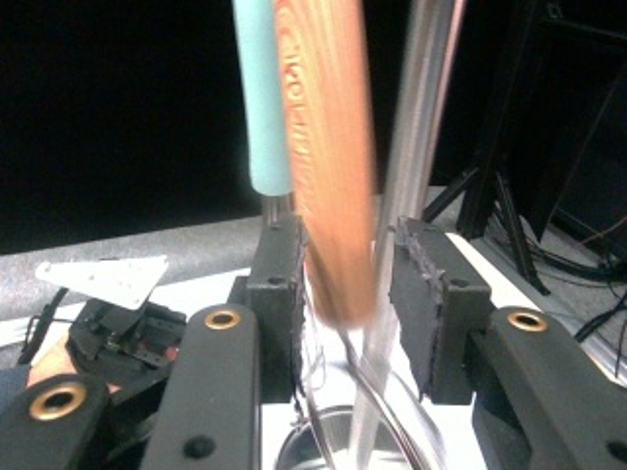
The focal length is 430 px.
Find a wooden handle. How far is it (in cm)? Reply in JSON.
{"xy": [326, 112], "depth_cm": 10.8}
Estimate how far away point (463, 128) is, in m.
1.557
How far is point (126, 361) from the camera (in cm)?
32.5
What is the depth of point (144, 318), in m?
0.359
